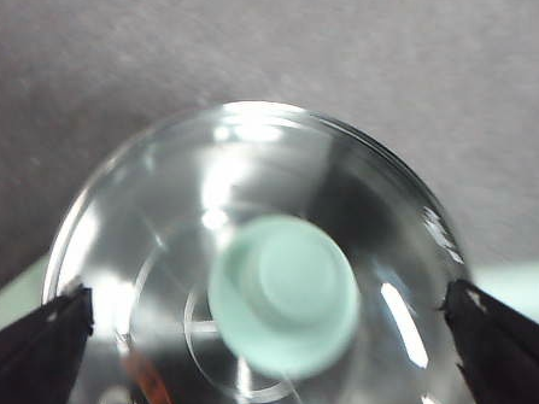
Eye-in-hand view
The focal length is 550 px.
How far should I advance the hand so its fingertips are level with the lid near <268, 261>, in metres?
0.037 metres
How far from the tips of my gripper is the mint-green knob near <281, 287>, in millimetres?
39 millimetres
